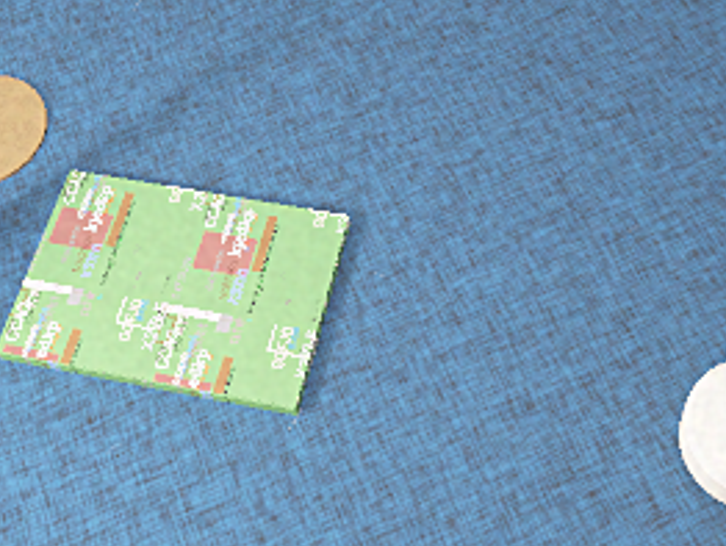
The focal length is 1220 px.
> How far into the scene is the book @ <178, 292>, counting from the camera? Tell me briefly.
It's roughly 33.3 inches from the lens.
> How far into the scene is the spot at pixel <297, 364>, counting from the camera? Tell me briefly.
It's roughly 32.0 inches from the lens.
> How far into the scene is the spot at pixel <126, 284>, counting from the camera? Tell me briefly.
It's roughly 33.6 inches from the lens.
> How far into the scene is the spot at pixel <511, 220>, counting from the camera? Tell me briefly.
It's roughly 33.8 inches from the lens.
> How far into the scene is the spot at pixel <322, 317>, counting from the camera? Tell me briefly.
It's roughly 33.1 inches from the lens.
